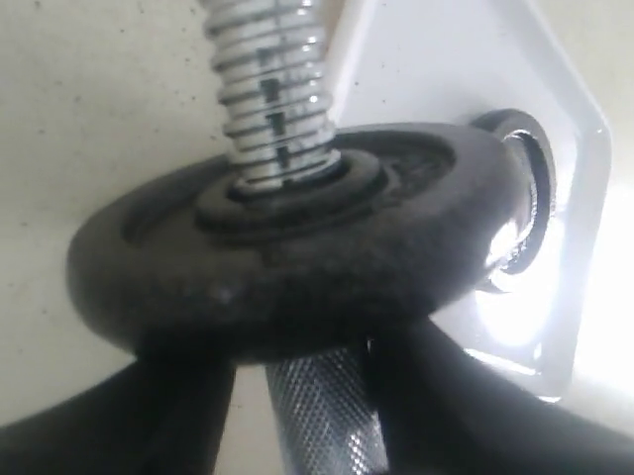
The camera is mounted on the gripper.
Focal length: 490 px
From where the camera stands, is the spot at pixel column 69, row 312 or the spot at pixel column 592, row 185 closer?

the spot at pixel column 69, row 312

Taking the spot at pixel column 246, row 443 as the closer one, how much farther is the spot at pixel column 382, row 81?

32 mm

Estimate depth: the spot at pixel column 517, row 79.

251 mm

Report the depth value at the spot at pixel column 428, row 89.

205 mm

